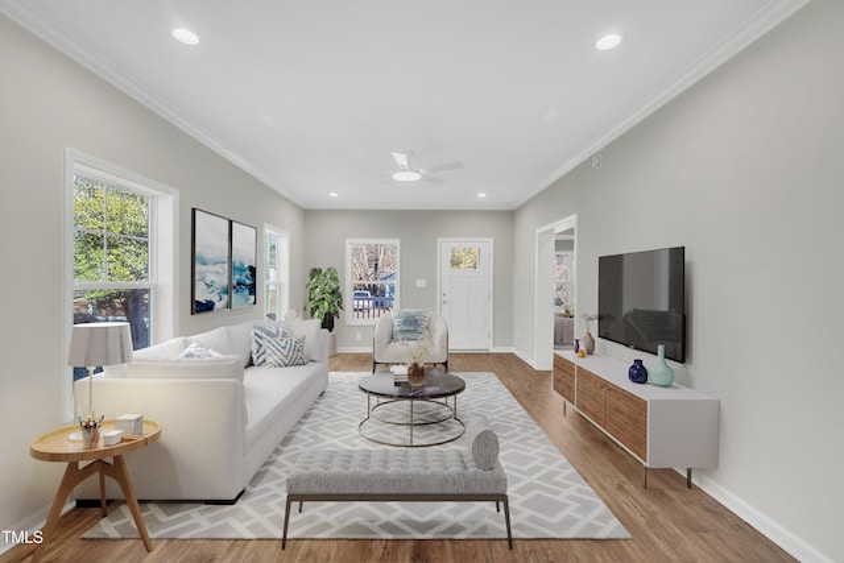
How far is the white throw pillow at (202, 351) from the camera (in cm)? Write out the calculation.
Endpoints: (179, 354), (223, 355)
Real size: about 33.6 cm
Size in the image = sqrt((223 - 179)^2 + (355 - 354)^2) = 44 px
Focal length: about 430 px
Distance from the camera = focal length * real size / size in the image = 430 * 33.6 / 44 = 328.4 cm
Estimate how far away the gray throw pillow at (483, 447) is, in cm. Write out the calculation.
Endpoints: (485, 419), (481, 470)
Real size: about 25.9 cm
Size in the image = sqrt((485 - 481)^2 + (470 - 419)^2) = 51 px
Distance from the camera = focal length * real size / size in the image = 430 * 25.9 / 51 = 218.4 cm
